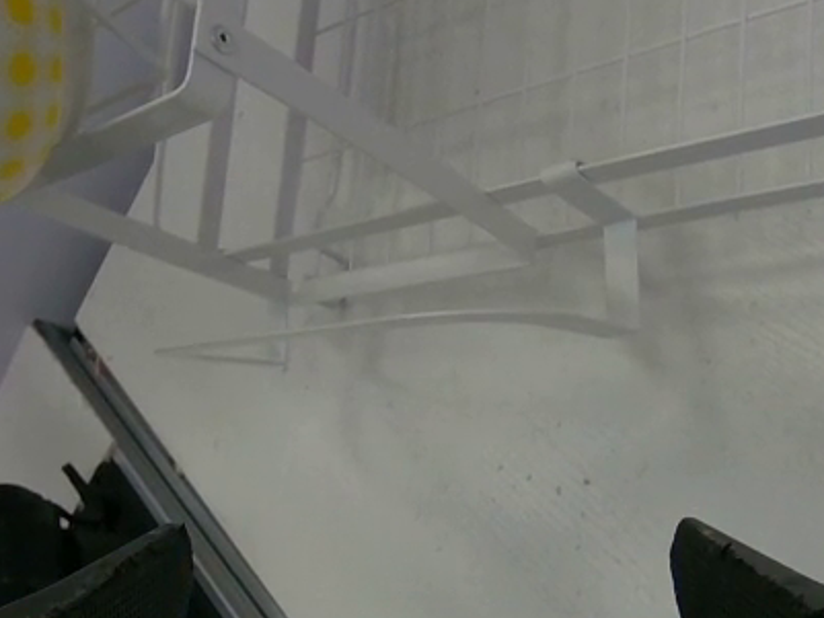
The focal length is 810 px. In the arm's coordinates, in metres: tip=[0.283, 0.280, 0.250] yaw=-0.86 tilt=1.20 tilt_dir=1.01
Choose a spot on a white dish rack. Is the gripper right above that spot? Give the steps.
White dish rack: pixel (512, 91)
Spot straight below the gripper: (779, 568)
Offset right in the image ~ -0.119 m
Offset up in the image ~ 0.268 m
Image right, in the arm's axes = (cos(yaw), sin(yaw)) = (cos(-0.86), sin(-0.86)) = (0.652, -0.758)
Image up, in the arm's axes = (-sin(yaw), cos(yaw)) = (0.758, 0.652)
Move = offset right * image right + offset up * image up = -0.119 * (0.652, -0.758) + 0.268 * (0.758, 0.652) = (0.126, 0.265) m
Target = tip + move = (0.283, 0.280) + (0.126, 0.265) = (0.409, 0.545) m
Distance to move = sqrt(0.126**2 + 0.265**2) = 0.293 m
Lined up (within 0.02 m)? 0.293 >= 0.02, so no
